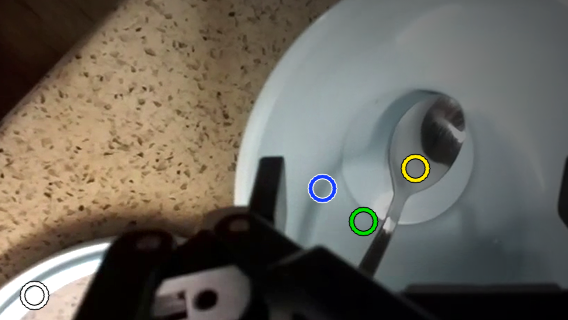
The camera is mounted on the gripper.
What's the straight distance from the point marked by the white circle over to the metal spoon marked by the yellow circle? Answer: That's roughly 20.5 centimetres.
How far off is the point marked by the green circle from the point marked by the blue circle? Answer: Somewhere around 3.3 centimetres.
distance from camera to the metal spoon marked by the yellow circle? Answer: About 27.1 centimetres from the camera.
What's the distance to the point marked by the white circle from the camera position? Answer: Roughly 27.5 centimetres from the viewpoint.
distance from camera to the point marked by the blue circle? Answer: It's 26.5 centimetres away.
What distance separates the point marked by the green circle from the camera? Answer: 27.7 centimetres or so.
